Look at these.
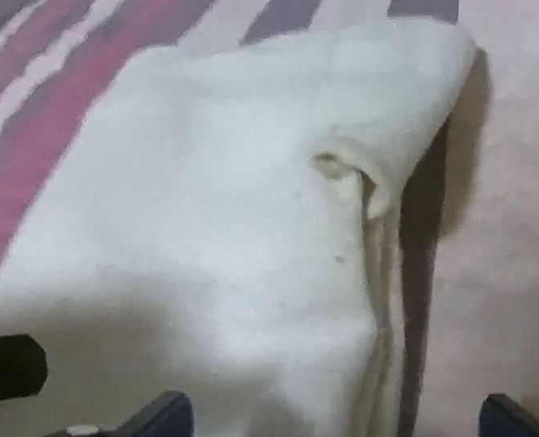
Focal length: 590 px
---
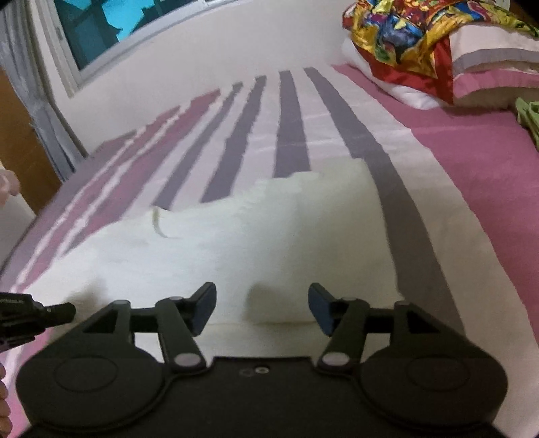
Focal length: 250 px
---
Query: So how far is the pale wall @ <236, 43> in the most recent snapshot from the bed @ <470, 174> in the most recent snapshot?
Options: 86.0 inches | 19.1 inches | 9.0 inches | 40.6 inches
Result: 40.6 inches
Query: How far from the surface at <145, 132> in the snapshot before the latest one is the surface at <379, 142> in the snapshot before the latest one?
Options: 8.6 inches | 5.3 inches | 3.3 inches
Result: 5.3 inches
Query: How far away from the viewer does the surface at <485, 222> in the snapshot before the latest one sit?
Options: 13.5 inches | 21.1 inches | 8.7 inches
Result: 8.7 inches
